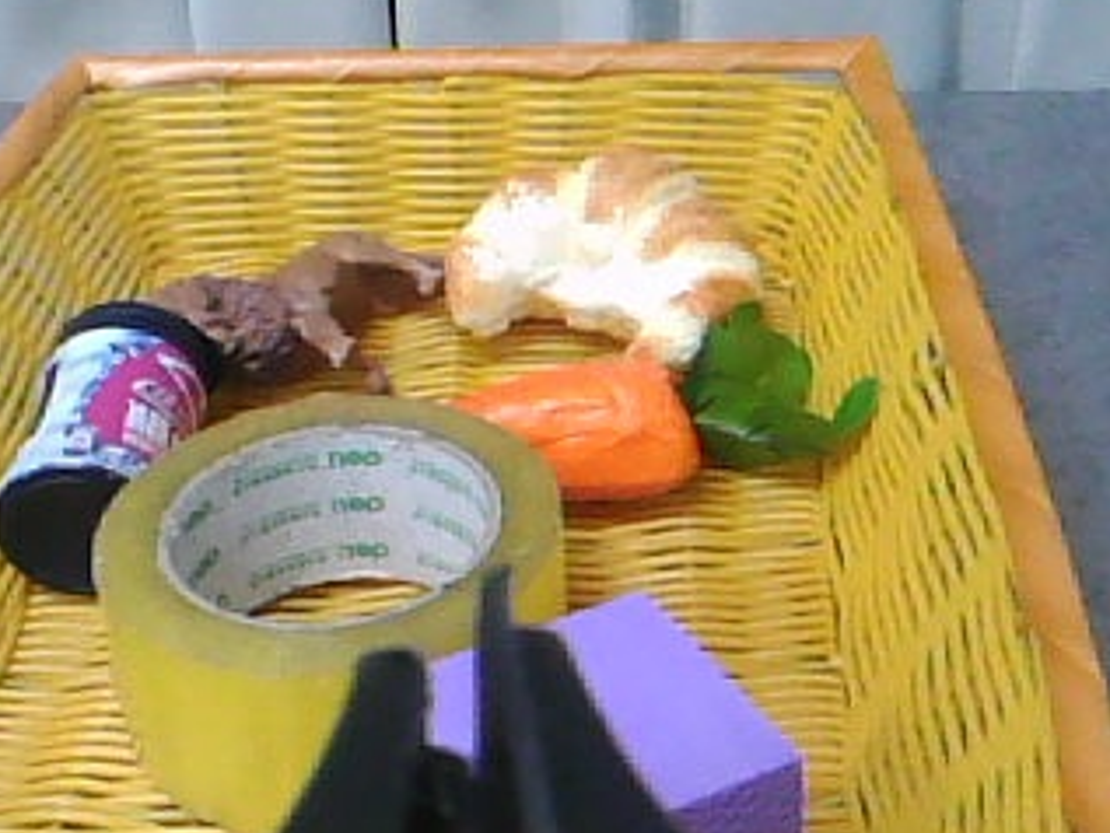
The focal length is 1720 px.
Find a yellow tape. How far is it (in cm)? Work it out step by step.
Pixel: (316, 491)
Endpoints: (126, 712), (499, 429)
Apparent span = sqrt((499 - 126)^2 + (712 - 429)^2) = 468 px
Physical span: about 11.4 cm
Depth = focal length * physical span / apparent span = 1720 * 11.4 / 468 = 41.9 cm
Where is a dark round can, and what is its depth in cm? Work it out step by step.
Pixel: (131, 376)
Endpoints: (31, 578), (166, 309)
Apparent span = sqrt((166 - 31)^2 + (578 - 309)^2) = 301 px
Physical span: about 8.6 cm
Depth = focal length * physical span / apparent span = 1720 * 8.6 / 301 = 49.1 cm
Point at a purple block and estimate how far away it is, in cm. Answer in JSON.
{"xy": [712, 761], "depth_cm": 30.5}
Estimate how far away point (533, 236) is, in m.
0.534
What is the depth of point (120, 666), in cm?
39.0
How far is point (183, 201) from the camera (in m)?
0.600
